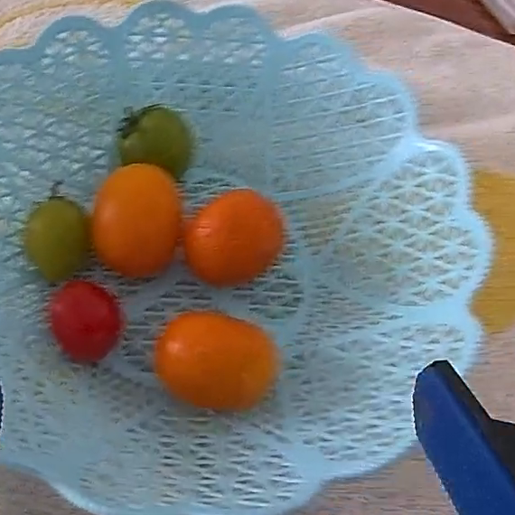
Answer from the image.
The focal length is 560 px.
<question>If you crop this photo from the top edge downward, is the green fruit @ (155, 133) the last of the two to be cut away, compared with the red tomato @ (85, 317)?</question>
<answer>No.</answer>
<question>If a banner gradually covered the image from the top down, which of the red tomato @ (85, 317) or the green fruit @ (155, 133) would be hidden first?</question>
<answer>The green fruit.</answer>
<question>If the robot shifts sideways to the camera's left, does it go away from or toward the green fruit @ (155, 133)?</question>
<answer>Toward.</answer>
